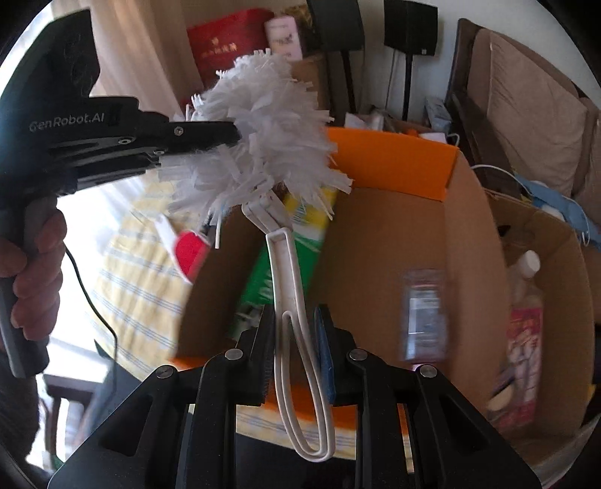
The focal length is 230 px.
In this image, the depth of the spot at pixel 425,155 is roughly 9.3 in.
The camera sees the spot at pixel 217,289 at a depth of 8.8 in.
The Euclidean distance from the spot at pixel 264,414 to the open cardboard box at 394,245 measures 9.4 in.
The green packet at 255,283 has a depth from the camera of 9.3 in.
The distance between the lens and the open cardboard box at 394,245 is 9.9 in.
